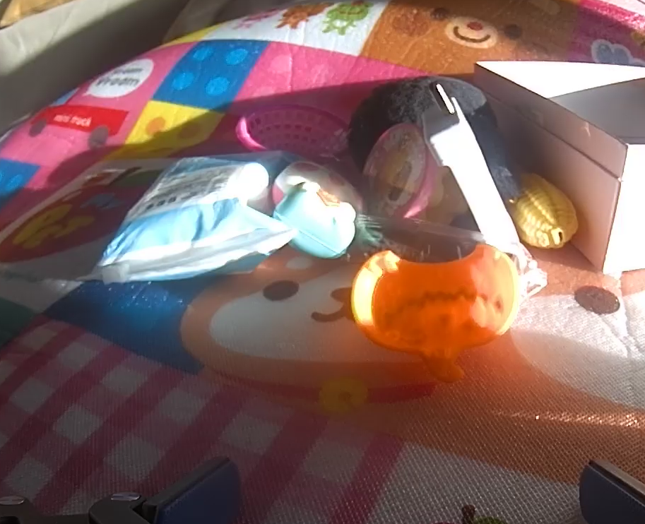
For the pink basket near <288, 131> and the teal toy near <316, 212>, whose distance to the camera is larger? the pink basket
The grey blanket near <90, 35> further away than the white flat box near <472, 176>? (Y/N) Y
Looking at this photo, what's the depth of the surface at <215, 346>? 212 millimetres
Which of the orange pumpkin-shaped toy near <436, 304> and the yellow knitted corn near <546, 212> is at the front, depth-wise? the orange pumpkin-shaped toy
